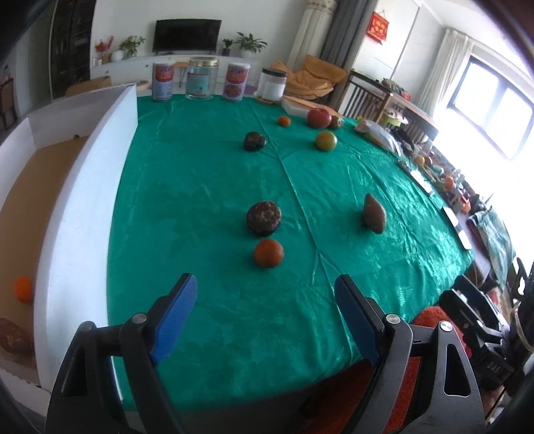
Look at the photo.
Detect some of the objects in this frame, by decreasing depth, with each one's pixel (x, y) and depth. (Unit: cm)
- clear glass jar: [272, 84]; 52.0 cm
- red apple: [317, 118]; 50.0 cm
- red blue can: [235, 84]; 48.5 cm
- orange fruit: [284, 121]; 47.0 cm
- clear glass jar: [202, 71]; 43.3 cm
- yellow green fruit: [325, 141]; 42.2 cm
- orange fruit: [268, 253]; 21.1 cm

